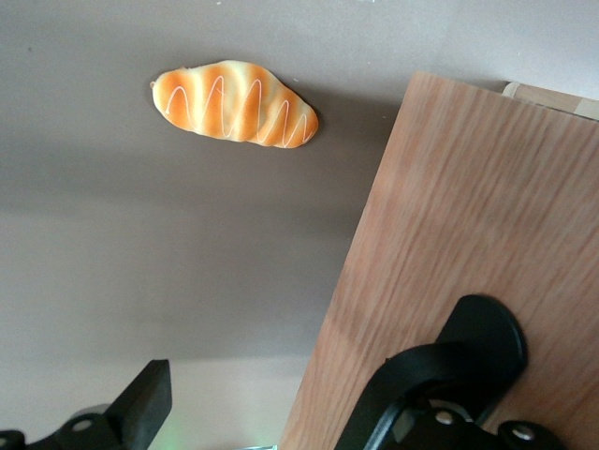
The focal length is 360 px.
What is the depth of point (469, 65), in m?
0.354
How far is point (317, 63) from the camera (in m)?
0.312
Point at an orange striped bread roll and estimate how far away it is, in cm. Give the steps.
Pixel: (234, 104)
Endpoints: (150, 87), (316, 113)
Size in the image = sqrt((316 - 150)**2 + (113 - 87)**2) = 168 px
True size ~ 13.3 cm
Distance from the camera = focal length * true size / size in the image = 360 * 13.3 / 168 = 28.5 cm
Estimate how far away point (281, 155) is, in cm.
34.5
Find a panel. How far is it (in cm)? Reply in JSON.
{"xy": [449, 205], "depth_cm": 14.2}
